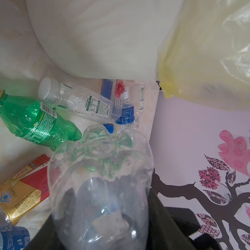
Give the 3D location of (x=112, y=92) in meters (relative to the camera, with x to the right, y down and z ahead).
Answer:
(-0.035, -0.078, 0.358)

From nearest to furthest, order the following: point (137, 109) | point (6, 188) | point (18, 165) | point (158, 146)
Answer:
point (6, 188) < point (18, 165) < point (137, 109) < point (158, 146)

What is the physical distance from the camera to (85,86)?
33.1cm

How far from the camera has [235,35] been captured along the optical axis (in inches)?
3.88

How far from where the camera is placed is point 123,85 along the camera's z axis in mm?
382

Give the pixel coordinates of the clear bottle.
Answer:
(99, 195)

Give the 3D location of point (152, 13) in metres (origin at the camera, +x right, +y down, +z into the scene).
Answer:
(0.022, -0.088, 0.118)

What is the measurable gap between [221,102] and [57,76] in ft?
0.87

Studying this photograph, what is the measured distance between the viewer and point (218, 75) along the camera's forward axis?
12.1cm

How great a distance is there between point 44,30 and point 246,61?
249 mm

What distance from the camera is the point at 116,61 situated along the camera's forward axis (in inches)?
7.09

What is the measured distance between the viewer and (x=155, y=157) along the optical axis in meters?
0.80

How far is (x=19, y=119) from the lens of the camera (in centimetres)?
17.6

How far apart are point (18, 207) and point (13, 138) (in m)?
0.10

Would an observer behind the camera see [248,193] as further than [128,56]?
Yes

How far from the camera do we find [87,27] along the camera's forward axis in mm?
157

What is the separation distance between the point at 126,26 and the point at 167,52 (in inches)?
1.85

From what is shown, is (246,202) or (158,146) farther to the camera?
(158,146)
